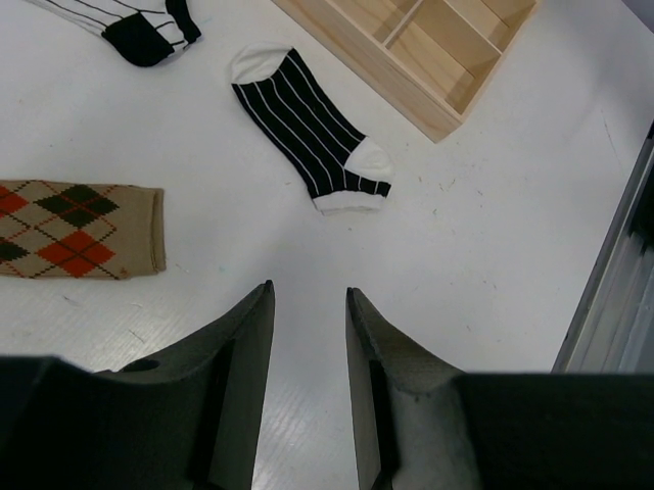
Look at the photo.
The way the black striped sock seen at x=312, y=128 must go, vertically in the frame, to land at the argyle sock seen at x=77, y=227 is down.
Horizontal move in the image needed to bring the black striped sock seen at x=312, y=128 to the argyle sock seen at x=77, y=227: left.
